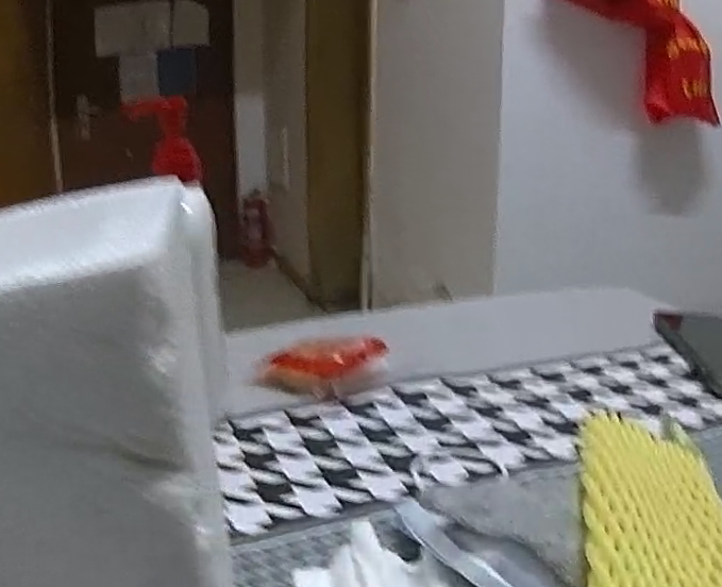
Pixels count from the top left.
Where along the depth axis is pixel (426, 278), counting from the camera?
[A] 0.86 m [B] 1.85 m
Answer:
B
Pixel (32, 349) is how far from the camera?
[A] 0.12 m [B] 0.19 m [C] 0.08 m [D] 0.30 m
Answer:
A
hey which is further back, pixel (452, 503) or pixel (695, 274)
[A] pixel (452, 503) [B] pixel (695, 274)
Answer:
B
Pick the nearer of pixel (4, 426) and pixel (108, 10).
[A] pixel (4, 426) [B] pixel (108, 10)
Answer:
A
